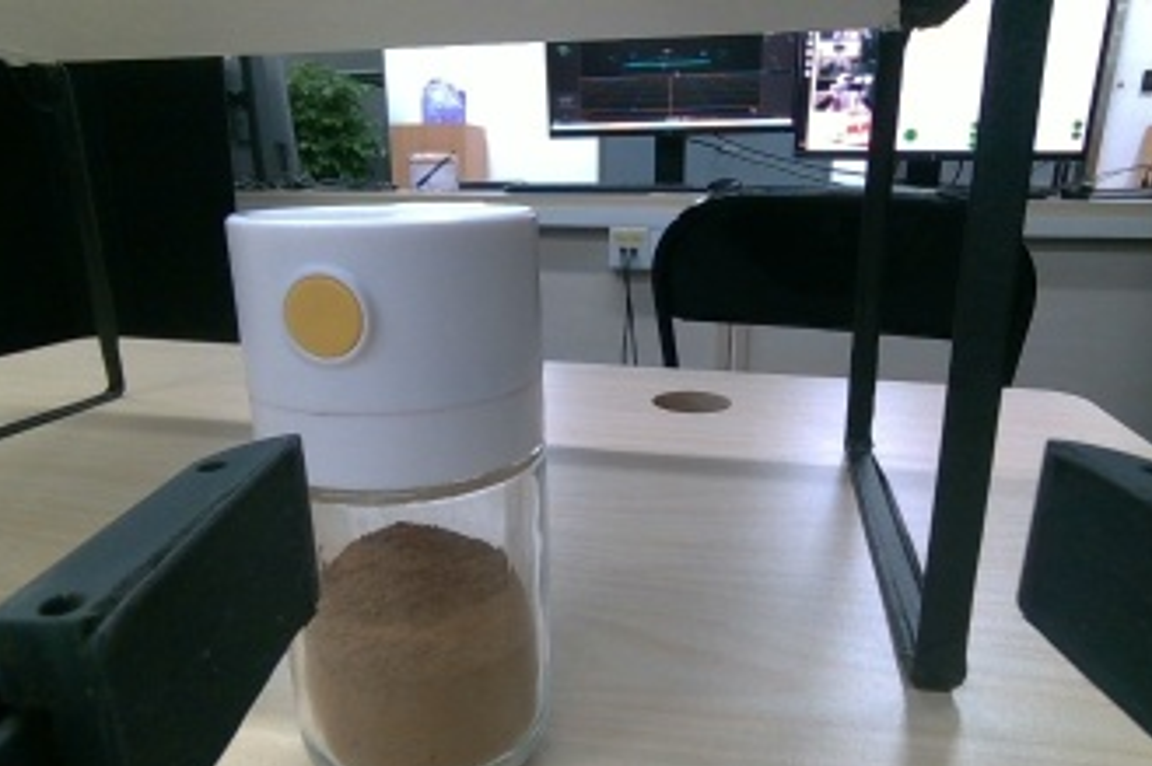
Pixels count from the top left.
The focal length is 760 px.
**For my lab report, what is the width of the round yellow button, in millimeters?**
14 millimetres

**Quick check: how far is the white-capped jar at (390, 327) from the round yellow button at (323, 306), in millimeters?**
11 millimetres

